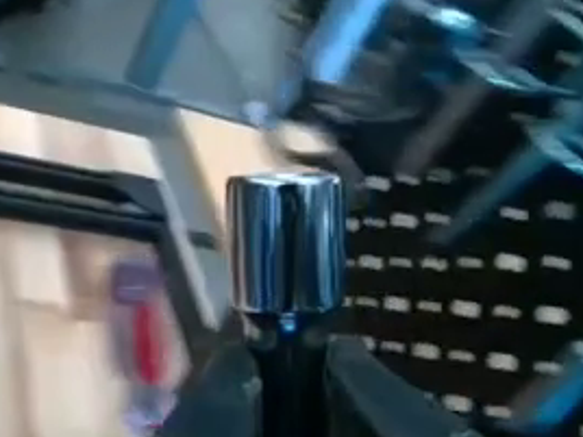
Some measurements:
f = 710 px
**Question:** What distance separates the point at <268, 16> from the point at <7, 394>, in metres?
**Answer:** 3.469 m

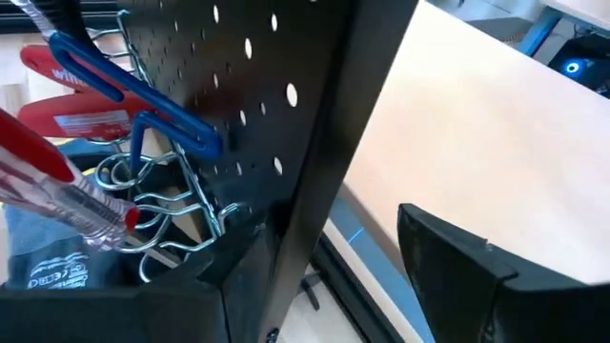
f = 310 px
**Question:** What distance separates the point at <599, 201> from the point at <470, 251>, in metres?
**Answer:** 0.502 m

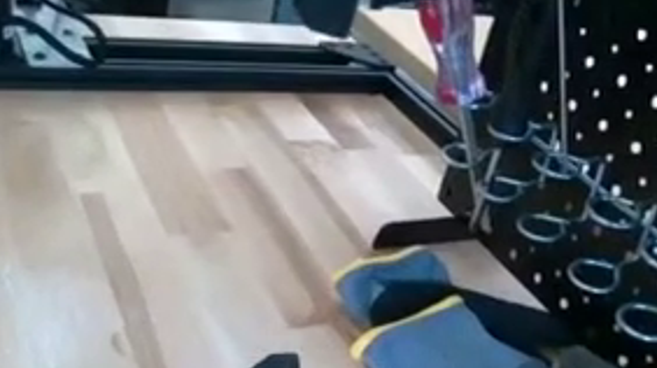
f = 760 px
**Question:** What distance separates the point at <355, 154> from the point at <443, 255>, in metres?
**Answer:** 0.151 m

